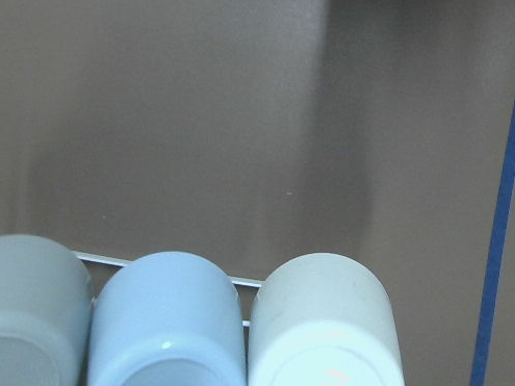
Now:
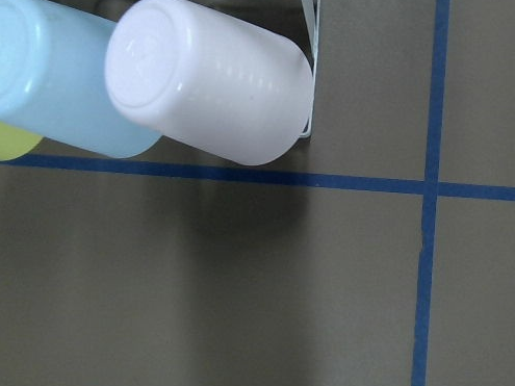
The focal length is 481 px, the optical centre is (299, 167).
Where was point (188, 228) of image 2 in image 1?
out of view
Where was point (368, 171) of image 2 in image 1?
out of view
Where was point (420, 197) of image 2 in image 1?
out of view
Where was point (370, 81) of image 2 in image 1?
out of view
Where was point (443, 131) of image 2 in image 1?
out of view
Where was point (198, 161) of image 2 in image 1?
out of view
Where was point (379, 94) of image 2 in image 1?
out of view
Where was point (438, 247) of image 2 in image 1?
out of view
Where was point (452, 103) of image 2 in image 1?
out of view
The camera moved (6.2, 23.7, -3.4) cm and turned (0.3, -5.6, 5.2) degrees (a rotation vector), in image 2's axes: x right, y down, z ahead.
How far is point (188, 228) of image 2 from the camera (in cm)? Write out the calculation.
Match in image 1: out of view, so can't triangulate
Depth ~ 35.9 cm
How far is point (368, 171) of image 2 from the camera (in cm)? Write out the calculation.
Match in image 1: out of view, so can't triangulate
Depth ~ 35.2 cm
